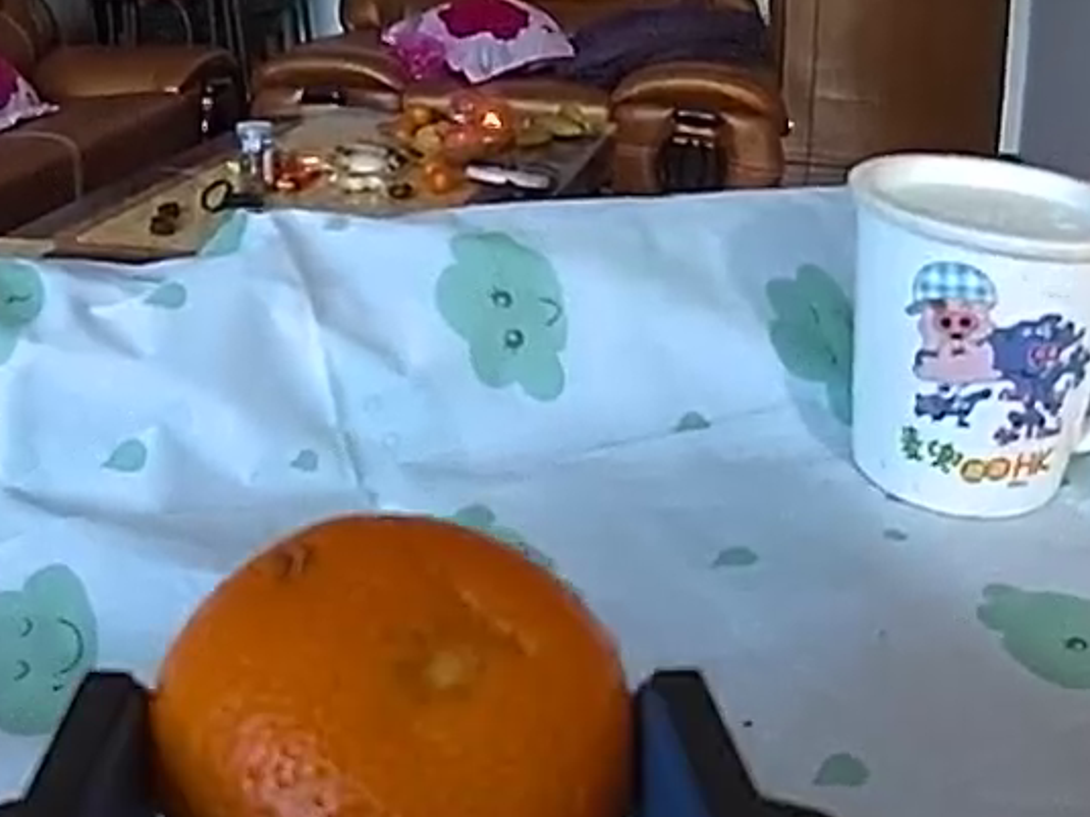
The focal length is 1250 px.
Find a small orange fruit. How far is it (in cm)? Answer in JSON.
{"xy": [386, 707], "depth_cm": 10.3}
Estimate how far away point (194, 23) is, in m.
4.029
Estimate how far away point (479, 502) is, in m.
0.376
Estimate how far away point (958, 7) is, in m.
3.929
